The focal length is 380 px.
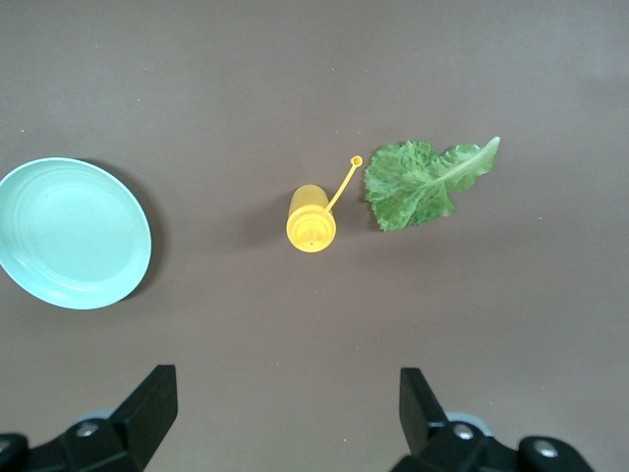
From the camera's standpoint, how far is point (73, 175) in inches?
18.44

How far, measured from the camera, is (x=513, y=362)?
1.916ft

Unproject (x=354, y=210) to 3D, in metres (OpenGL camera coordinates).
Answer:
(0.050, 0.035, -0.507)

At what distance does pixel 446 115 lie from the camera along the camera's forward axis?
1.566 ft

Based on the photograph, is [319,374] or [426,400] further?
[319,374]

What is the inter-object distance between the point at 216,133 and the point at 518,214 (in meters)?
0.415

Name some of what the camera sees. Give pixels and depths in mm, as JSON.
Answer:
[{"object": "lettuce", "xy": [428, 182], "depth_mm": 479}]

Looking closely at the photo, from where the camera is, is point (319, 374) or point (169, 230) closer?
point (169, 230)

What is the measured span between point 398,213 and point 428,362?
24.7 cm

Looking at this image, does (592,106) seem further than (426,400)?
Yes

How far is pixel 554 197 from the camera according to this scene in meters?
0.512

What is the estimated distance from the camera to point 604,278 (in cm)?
55.0

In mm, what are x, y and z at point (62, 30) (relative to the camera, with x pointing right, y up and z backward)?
(-294, 238, -435)

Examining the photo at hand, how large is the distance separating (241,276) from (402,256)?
8.86 inches

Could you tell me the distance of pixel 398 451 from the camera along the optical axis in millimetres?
626

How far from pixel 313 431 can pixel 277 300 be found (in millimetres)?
237

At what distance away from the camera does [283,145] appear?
1.572ft

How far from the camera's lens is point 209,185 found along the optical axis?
1.606 ft
